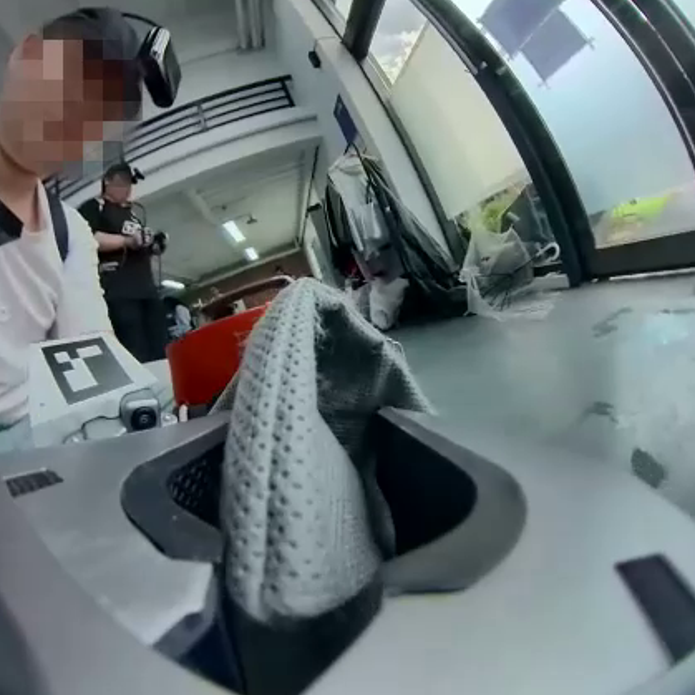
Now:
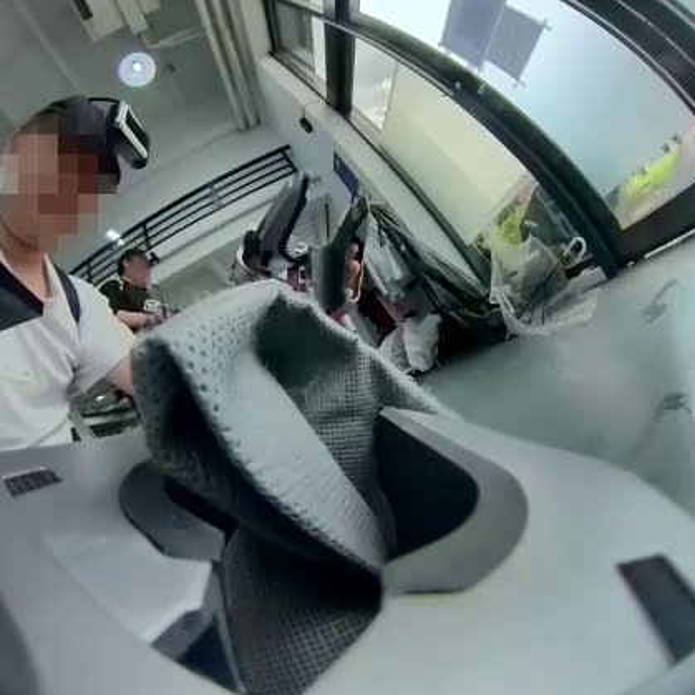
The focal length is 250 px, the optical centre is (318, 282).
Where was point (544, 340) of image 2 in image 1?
[499, 325]
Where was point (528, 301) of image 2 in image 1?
[493, 286]
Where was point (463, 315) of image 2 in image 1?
[430, 285]
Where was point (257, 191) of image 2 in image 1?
[247, 119]
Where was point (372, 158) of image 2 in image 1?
[376, 110]
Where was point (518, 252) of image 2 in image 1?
[494, 240]
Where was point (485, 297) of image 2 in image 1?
[453, 273]
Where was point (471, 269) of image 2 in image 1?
[447, 243]
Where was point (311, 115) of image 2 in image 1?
[322, 50]
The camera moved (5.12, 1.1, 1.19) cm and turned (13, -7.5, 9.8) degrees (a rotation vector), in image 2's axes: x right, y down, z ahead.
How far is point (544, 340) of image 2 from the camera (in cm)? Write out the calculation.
In image 1: (499, 325)
Lens distortion: too large to triangulate
Estimated depth ≈ 80.9 cm
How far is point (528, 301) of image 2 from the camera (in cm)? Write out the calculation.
In image 1: (493, 286)
Lens distortion: too large to triangulate
Estimated depth ≈ 104.5 cm
